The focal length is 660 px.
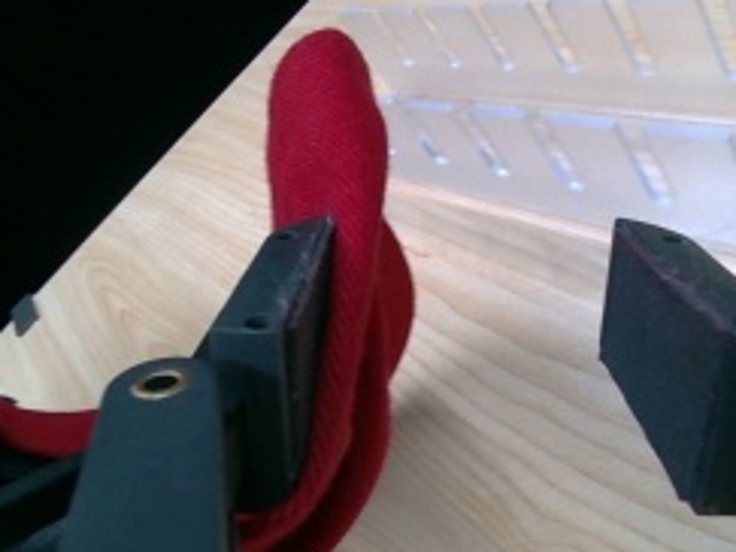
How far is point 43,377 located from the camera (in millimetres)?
470

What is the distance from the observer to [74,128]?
0.87 m

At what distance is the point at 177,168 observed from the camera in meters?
0.54

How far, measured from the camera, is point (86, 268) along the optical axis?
0.53 metres

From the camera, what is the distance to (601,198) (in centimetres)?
25.2

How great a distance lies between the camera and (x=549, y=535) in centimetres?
21.8

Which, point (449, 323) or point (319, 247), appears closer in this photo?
point (319, 247)

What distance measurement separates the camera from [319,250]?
0.10 m

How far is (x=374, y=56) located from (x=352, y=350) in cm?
34.0

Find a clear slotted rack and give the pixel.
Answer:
[689, 113]

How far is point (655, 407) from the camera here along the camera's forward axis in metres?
0.09

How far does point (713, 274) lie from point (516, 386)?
178 mm

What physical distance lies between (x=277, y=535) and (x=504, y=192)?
0.23 m

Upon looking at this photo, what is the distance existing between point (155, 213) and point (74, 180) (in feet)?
1.47

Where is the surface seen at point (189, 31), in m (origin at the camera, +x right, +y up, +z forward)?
(-0.235, 0.324, 0.878)

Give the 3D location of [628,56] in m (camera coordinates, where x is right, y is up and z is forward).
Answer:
(0.110, 0.093, 0.267)

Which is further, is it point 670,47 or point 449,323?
point 449,323

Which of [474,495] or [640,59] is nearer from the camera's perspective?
[474,495]
